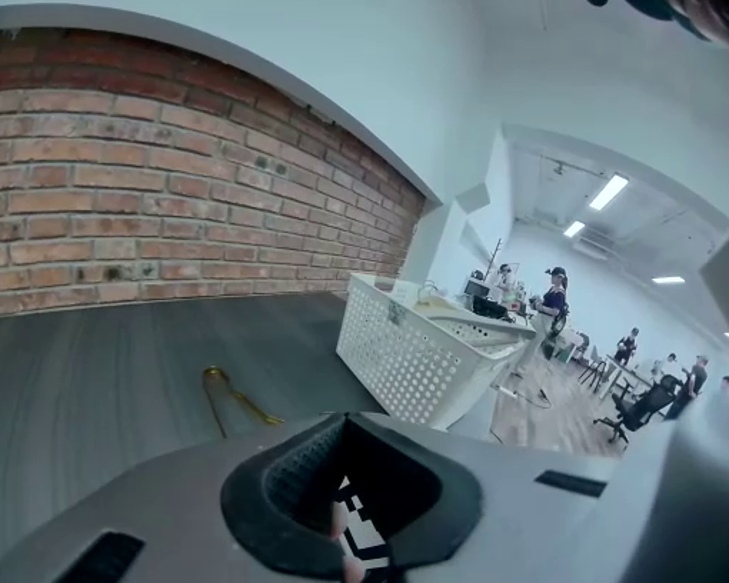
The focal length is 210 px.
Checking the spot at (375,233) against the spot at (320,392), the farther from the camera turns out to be the spot at (375,233).
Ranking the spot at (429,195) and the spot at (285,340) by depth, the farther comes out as the spot at (429,195).
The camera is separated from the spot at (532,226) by 4363mm.
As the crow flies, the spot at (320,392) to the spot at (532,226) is 5899mm.
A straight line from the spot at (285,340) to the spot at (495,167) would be 1705mm long.
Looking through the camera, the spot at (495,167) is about 1318mm away.
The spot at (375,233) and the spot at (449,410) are 987mm apart.
